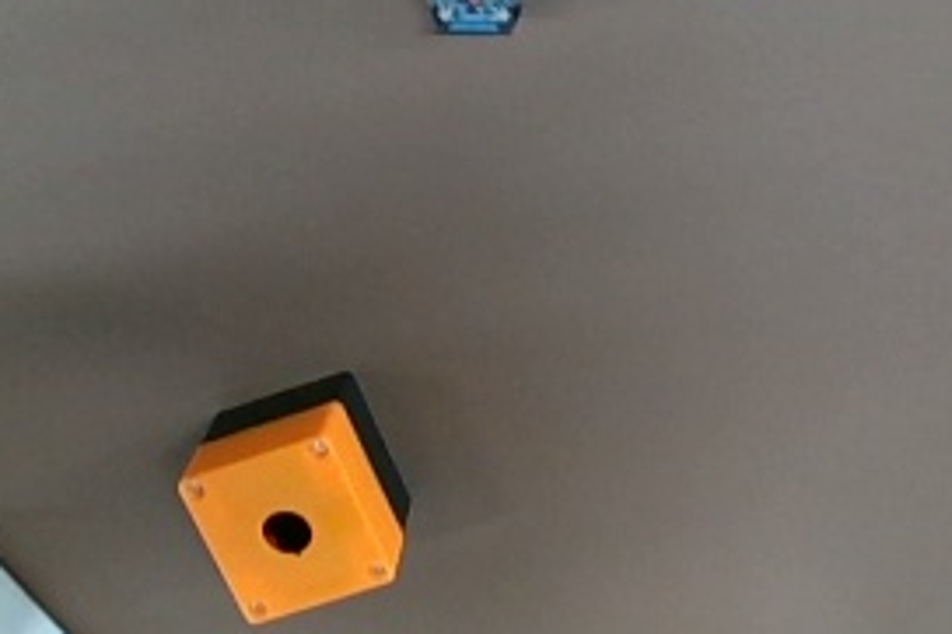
Prompt: How far should the jaws open to grab the orange box at column 292, row 488? Answer in inches.
Response: 3.5

Prompt: Give me the range from the camera to the orange box at column 292, row 488. Answer in inches.
Response: 23.0

